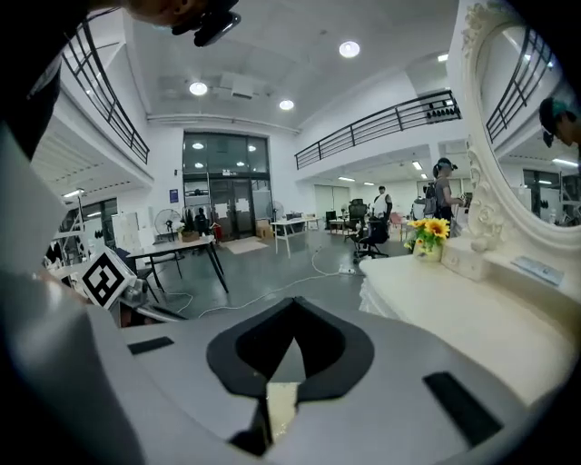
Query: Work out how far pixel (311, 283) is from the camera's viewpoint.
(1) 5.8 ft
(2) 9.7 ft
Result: (1)
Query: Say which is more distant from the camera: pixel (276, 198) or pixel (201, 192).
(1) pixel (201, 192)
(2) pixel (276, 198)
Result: (2)
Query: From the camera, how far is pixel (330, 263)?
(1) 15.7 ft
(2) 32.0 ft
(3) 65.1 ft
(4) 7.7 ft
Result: (4)
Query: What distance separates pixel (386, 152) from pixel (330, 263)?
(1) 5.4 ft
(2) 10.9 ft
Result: (2)
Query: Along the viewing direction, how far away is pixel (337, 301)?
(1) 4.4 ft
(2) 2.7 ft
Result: (1)
